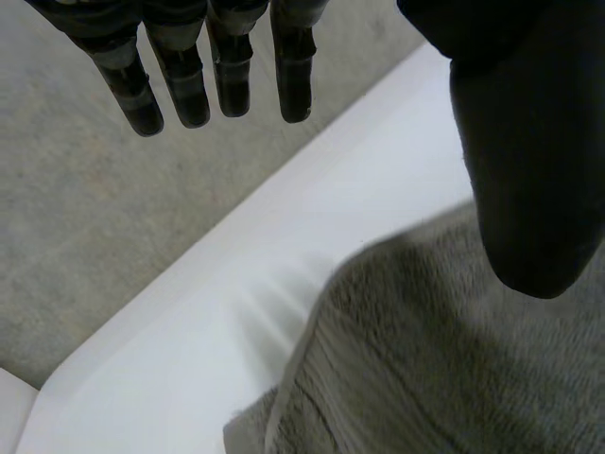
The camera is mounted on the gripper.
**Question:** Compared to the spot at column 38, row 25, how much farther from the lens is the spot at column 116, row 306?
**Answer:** 101 millimeters.

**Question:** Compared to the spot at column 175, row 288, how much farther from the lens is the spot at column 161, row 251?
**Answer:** 85 millimeters.

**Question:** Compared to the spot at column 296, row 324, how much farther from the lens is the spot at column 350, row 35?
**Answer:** 354 millimeters.

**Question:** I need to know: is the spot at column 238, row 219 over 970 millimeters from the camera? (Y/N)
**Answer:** N.

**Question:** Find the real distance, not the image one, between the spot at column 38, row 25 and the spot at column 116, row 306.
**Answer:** 385 millimeters.

